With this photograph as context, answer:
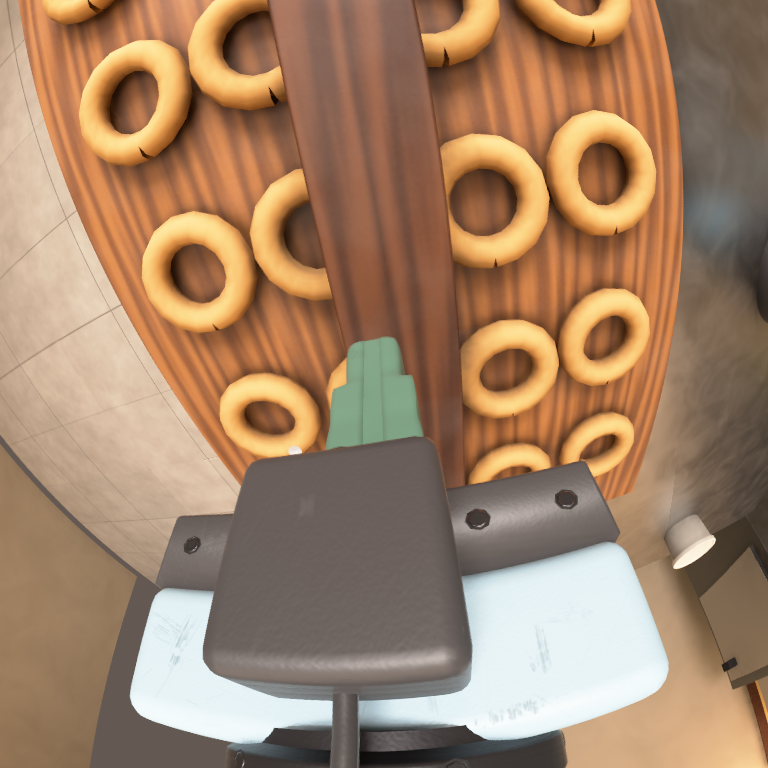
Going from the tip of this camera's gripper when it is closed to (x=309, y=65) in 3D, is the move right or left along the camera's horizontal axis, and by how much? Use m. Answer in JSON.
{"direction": "left", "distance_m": 0.028}

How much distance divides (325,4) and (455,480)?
285 mm

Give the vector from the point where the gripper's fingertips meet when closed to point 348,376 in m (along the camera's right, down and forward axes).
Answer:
(-0.010, 0.004, -0.026)

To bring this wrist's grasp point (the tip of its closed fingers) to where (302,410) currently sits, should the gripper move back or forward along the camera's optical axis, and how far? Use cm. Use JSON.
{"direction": "forward", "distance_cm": 12.4}

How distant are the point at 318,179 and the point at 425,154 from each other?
47 mm

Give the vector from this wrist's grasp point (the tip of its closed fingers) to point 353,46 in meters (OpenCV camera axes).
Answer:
(-0.010, -0.130, -0.049)

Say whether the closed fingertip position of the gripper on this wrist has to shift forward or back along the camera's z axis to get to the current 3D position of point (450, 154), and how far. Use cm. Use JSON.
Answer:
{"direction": "forward", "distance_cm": 2.3}

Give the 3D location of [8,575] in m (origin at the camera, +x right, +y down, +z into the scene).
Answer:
(-2.415, 1.231, 1.318)

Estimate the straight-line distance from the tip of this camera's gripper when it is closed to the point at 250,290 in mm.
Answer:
123

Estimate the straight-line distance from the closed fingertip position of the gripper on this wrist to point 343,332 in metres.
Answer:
0.04

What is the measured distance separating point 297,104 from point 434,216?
78mm

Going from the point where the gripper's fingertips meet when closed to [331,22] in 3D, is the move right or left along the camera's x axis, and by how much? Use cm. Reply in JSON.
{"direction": "left", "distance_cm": 1.9}

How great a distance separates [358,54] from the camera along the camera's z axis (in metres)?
0.11

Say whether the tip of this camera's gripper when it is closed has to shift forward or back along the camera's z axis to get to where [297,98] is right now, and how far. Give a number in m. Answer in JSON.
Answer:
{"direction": "back", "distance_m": 0.036}

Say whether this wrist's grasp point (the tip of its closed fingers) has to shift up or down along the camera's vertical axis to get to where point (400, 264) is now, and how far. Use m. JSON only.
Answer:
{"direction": "up", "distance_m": 0.048}

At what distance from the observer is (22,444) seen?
156.3cm

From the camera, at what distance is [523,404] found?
28.6cm

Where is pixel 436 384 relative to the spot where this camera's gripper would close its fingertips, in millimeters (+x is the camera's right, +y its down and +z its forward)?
(32, 7, 51)

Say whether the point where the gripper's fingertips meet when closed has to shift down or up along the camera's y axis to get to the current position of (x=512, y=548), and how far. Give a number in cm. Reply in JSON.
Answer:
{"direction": "down", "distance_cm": 3.6}

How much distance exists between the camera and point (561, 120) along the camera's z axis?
0.18 metres
